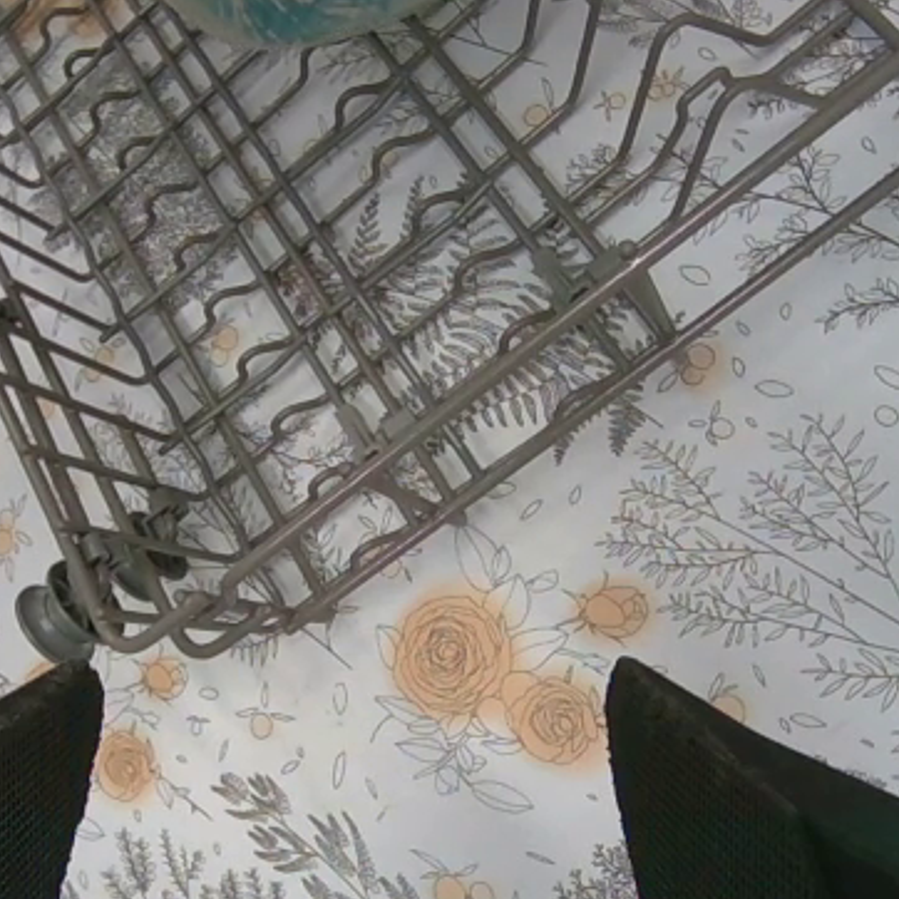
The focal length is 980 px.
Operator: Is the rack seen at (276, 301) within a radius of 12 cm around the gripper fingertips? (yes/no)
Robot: no
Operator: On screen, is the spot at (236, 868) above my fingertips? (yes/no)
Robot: no
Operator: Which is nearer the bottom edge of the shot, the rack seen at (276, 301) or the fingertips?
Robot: the fingertips
